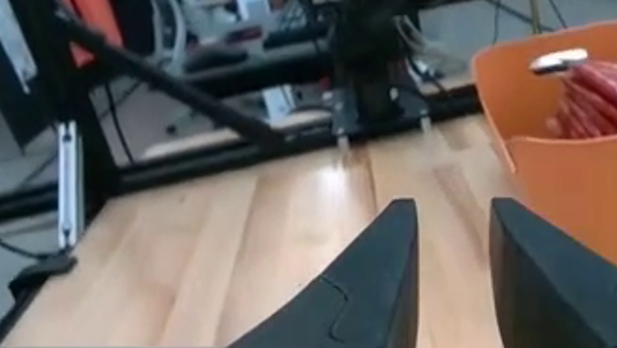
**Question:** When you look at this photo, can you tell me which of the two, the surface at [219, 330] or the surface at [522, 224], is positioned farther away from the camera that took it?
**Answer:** The surface at [219, 330].

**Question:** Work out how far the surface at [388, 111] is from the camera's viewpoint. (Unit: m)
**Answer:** Approx. 0.772 meters.

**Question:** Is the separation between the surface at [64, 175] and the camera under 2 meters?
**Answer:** Yes.

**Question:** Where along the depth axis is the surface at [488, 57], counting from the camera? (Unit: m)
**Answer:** Approx. 0.588 meters.

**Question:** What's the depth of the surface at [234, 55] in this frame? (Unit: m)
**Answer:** Approx. 1.105 meters.

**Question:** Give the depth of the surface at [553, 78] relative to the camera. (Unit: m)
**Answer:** Approx. 0.595 meters.

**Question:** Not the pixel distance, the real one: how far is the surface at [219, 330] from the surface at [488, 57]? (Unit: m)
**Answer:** Approx. 0.353 meters.

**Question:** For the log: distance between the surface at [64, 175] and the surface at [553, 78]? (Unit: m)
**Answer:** Approx. 0.561 meters.

